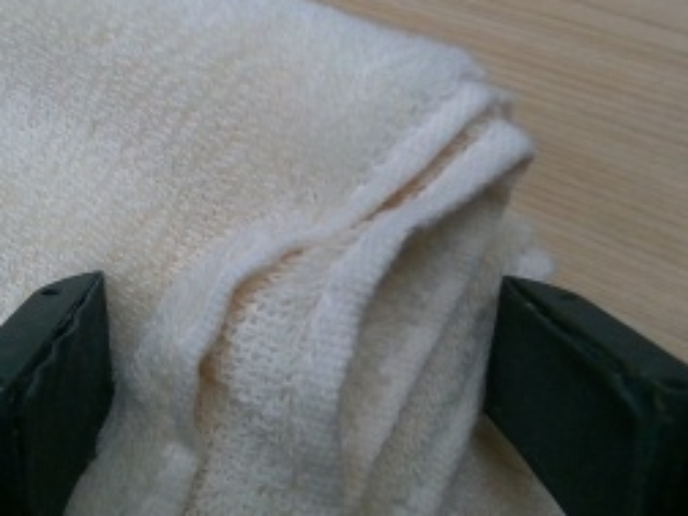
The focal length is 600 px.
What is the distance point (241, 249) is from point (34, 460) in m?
0.036

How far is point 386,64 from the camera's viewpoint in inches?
3.92

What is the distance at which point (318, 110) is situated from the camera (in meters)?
0.093

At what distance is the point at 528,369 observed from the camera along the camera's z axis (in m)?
0.086

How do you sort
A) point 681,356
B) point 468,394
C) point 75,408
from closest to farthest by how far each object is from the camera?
point 75,408 → point 468,394 → point 681,356

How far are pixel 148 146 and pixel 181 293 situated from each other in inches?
1.25

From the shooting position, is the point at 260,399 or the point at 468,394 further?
the point at 468,394

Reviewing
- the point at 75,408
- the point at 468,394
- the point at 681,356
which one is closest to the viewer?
the point at 75,408

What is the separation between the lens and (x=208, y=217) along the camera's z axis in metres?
0.083

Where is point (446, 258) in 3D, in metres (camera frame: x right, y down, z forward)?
(0.014, 0.000, 0.088)

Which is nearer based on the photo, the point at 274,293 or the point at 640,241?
the point at 274,293

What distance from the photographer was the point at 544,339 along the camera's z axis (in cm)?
8.2

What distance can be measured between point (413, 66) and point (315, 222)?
3.0cm

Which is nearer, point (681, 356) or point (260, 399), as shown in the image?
point (260, 399)

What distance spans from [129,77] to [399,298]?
0.059 meters

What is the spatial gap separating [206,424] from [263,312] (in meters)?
0.016

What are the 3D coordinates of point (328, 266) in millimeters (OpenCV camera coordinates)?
(-2, 1, 76)

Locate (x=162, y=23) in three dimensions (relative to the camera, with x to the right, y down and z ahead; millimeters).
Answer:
(-32, -41, 100)

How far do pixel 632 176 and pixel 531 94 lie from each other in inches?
1.22

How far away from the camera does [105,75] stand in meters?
0.098

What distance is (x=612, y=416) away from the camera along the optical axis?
7.0cm

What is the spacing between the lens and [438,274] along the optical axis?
0.285 feet

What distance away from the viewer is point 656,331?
122mm
